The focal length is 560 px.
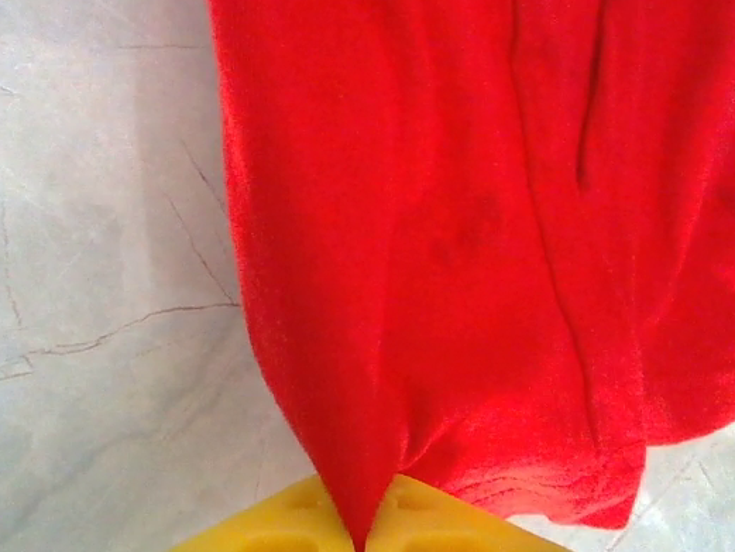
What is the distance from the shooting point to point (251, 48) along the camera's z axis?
10.0 cm

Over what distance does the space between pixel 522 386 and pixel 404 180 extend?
2.20 inches

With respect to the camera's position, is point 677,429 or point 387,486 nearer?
point 387,486

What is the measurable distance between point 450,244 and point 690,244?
0.097 meters

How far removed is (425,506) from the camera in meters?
0.076

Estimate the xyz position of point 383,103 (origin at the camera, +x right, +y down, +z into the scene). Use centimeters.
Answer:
(0.3, -3.5, 11.5)

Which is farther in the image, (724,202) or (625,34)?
(724,202)

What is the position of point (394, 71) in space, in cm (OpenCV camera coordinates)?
(0.6, -4.2, 11.7)

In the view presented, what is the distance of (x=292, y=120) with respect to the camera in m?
0.102

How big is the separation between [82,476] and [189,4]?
8.9 centimetres

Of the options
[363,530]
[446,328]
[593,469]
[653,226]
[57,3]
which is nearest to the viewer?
[363,530]

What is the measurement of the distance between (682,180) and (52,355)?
168mm

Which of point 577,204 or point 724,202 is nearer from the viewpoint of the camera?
point 577,204

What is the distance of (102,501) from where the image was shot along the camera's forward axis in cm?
9.8

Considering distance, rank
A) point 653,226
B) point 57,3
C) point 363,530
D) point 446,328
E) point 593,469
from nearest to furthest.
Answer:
1. point 363,530
2. point 57,3
3. point 446,328
4. point 593,469
5. point 653,226

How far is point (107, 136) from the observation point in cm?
9.8

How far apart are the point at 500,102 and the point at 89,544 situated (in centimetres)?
12.7

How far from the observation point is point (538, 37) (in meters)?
0.140

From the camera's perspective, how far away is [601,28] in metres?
0.153

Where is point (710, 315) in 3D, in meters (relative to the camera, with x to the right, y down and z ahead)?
(0.111, 0.013, 0.180)

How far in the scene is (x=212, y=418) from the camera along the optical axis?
10.9cm

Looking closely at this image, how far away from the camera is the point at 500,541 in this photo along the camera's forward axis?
2.62 inches

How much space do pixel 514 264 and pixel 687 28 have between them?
0.318ft
